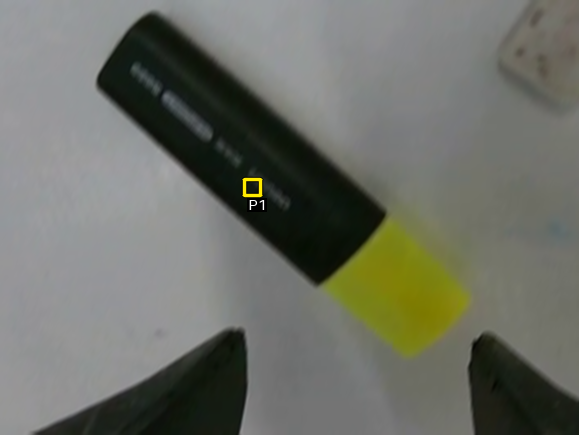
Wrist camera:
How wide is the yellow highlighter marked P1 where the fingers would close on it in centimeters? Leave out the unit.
2.5
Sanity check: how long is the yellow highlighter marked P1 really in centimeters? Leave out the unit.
10.5
